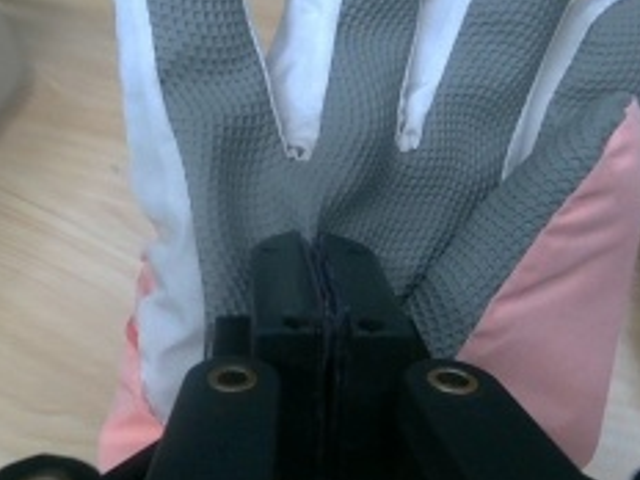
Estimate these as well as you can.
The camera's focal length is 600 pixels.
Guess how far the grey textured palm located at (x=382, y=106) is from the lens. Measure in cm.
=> 12.1 cm
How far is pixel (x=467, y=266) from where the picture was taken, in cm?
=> 12.2 cm
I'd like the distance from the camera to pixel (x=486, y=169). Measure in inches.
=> 5.3 in
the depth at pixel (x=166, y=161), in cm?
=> 10.7 cm
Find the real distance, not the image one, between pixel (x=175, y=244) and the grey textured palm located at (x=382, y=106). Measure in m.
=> 0.049 m
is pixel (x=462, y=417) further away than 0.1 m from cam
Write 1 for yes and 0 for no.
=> 0
